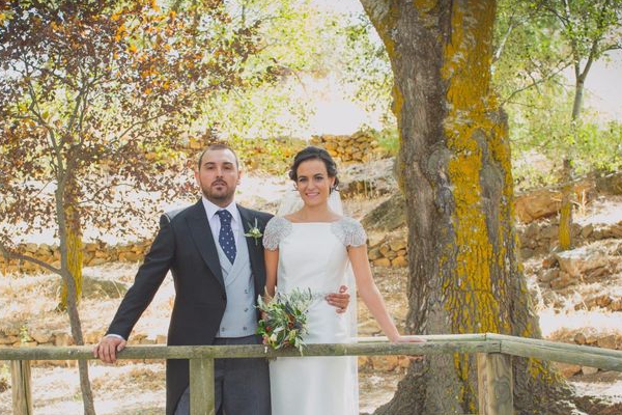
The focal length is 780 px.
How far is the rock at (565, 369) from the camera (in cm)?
988.3
